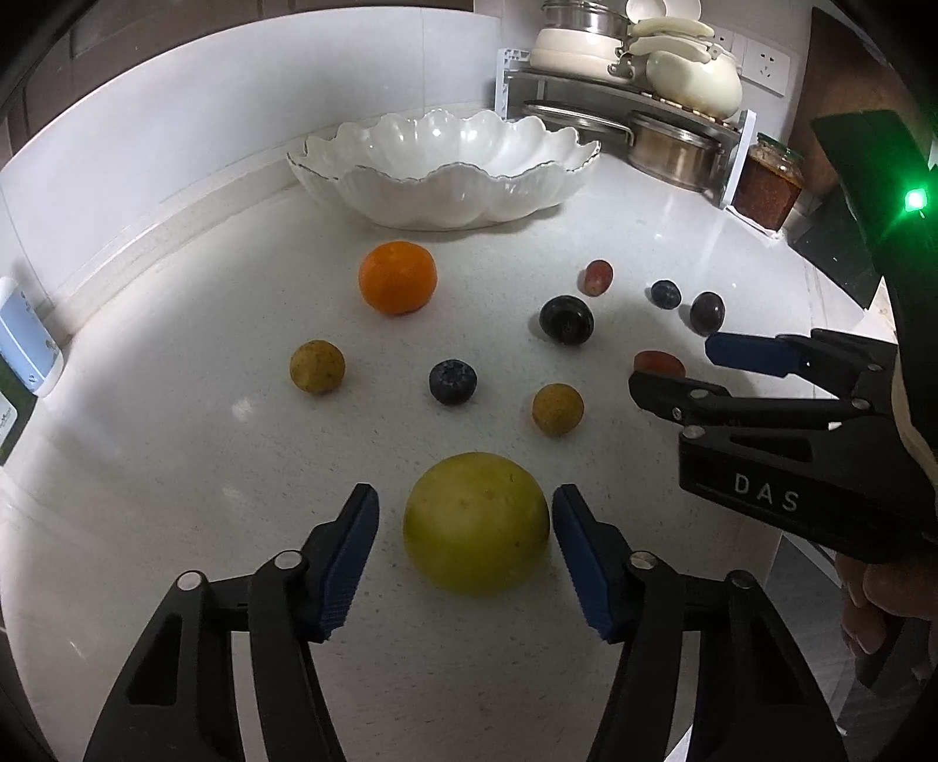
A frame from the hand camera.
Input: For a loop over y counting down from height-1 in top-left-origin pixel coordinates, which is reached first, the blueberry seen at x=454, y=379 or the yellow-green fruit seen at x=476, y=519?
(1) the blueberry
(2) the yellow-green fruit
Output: 2
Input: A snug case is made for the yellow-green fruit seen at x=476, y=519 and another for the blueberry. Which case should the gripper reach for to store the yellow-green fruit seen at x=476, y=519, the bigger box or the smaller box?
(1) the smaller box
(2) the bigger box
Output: 2
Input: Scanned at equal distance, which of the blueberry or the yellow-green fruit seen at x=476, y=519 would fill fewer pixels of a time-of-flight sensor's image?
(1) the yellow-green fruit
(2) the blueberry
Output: 2
